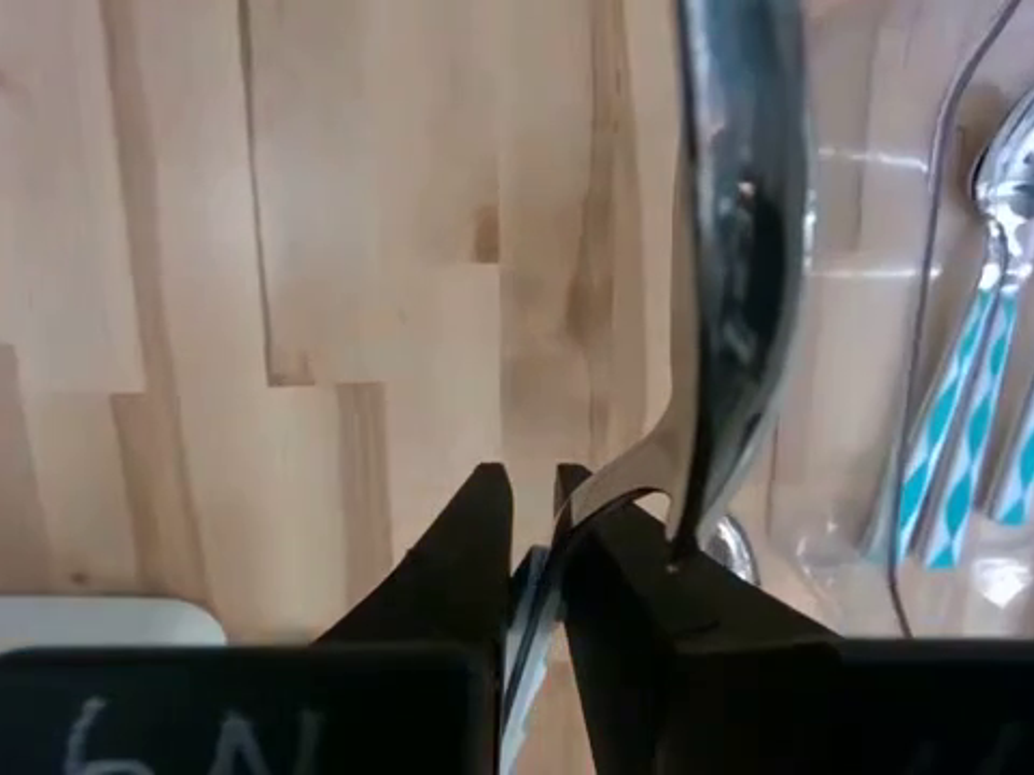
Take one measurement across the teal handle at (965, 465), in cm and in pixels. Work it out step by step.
Real size ≈ 11.9 cm
Edge pixels: (937, 567), (1015, 292)
Size in pixels = √((1015 − 937)² + (567 − 292)²) = 286 px
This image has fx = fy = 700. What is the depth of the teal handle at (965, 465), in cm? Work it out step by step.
Distance from the camera = focal length × real size / size in pixels = 700 × 11.9 / 286 = 29.1 cm
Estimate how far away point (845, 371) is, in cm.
28.7
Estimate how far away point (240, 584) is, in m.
0.277
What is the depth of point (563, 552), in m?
0.093
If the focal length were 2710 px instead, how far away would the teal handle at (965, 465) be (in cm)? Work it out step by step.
Distance from the camera = focal length × real size / size in pixels = 2710 × 11.9 / 286 = 112.8 cm
